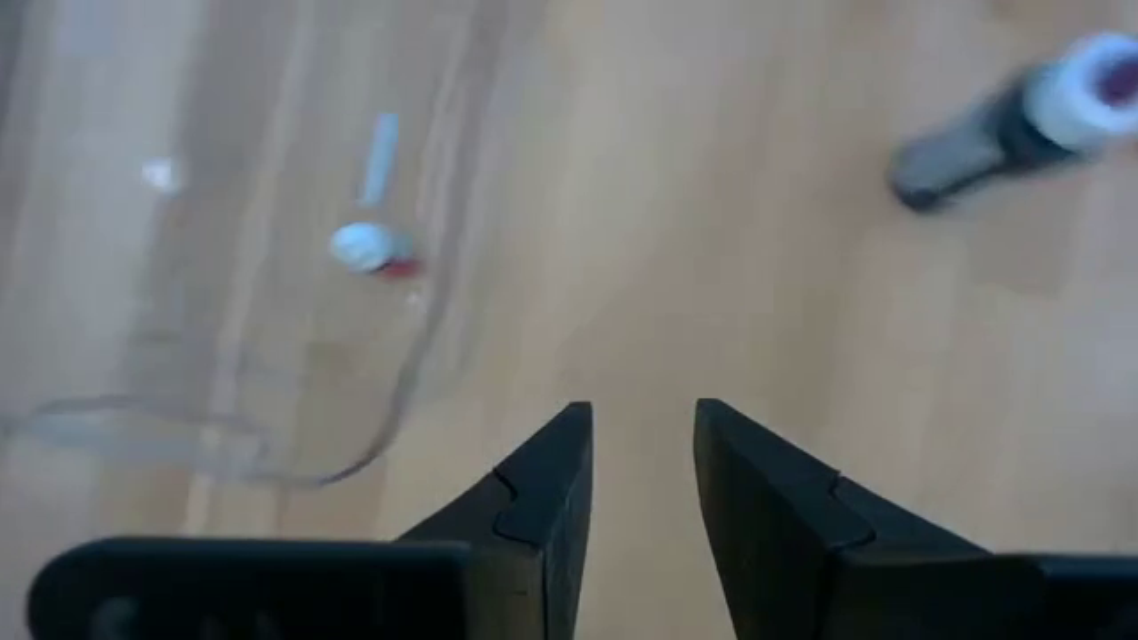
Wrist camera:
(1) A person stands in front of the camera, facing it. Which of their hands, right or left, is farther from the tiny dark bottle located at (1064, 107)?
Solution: right
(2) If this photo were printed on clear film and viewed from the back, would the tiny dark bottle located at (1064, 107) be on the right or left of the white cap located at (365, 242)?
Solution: left
